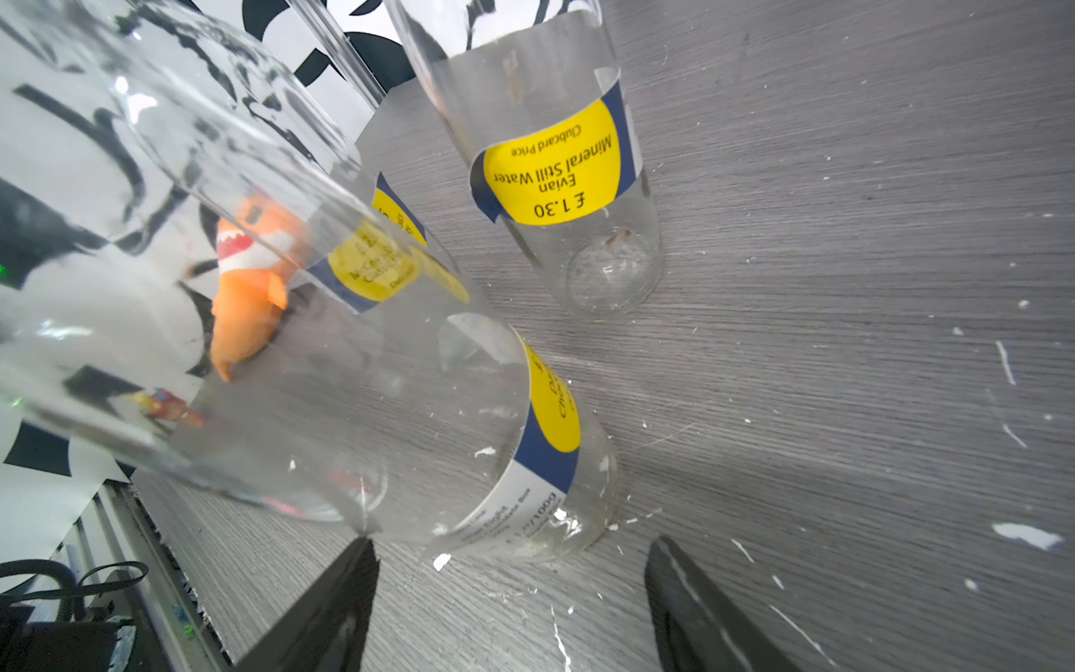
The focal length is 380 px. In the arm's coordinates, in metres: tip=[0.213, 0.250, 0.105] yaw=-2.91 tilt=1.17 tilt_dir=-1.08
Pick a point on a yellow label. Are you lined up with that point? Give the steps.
Yellow label: at (557, 393)
Going straight down, the gripper lands at: (632, 586)
Gap right in the picture ~ 0.007 m (measured parallel to the ground, though from here the point appears left of the landing spot)
Gap up in the picture ~ 0.047 m
Picture right, in the arm's axes = (cos(yaw), sin(yaw)) = (cos(-2.91), sin(-2.91)) = (-0.973, -0.230)
Picture up, in the arm's axes = (-sin(yaw), cos(yaw)) = (0.230, -0.973)
Move = gap right * picture right + gap up * picture up = 0.007 * (-0.973, -0.230) + 0.047 * (0.230, -0.973) = (0.004, -0.047) m
New position = tip + move = (0.213, 0.250) + (0.004, -0.047) = (0.217, 0.203) m
Length of the move = sqrt(0.004**2 + (-0.047)**2) = 0.047 m
Lined up (within 0.02 m)? 0.047 >= 0.02, so no
